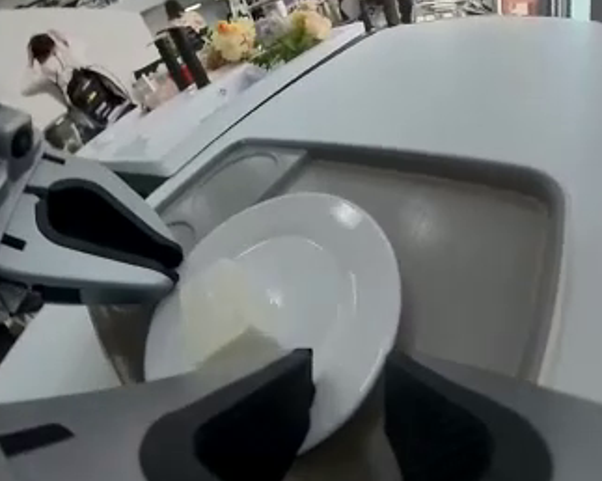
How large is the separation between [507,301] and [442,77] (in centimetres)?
34.3

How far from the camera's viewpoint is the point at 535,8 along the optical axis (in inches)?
68.44

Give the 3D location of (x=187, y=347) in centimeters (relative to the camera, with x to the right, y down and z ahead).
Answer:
(-6.5, 6.1, 15.3)

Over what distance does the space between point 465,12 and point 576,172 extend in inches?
163.26

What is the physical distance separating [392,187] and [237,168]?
6.59 inches

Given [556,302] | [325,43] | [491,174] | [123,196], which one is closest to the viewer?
[556,302]

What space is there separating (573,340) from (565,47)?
1.688 ft

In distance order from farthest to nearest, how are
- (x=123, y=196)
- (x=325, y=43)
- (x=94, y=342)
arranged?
1. (x=325, y=43)
2. (x=94, y=342)
3. (x=123, y=196)

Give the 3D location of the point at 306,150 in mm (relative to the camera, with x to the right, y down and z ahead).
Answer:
(4, -83, 252)

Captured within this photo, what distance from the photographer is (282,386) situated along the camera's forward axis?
89 mm

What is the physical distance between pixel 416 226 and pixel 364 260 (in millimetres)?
49

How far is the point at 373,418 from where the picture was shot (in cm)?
10.4

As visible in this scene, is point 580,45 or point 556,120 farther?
point 580,45

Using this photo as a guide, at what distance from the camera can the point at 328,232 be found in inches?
6.05

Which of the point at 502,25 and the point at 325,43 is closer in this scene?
the point at 502,25

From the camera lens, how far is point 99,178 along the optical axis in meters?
0.172

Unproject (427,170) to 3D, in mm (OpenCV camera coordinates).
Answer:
(89, -49, 180)

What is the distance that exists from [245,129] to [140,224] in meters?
0.299

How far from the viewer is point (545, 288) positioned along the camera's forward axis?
0.098m

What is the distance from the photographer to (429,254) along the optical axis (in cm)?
14.3

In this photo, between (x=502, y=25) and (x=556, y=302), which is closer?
(x=556, y=302)

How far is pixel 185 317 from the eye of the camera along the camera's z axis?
0.161 metres

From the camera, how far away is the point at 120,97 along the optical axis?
64.09 inches
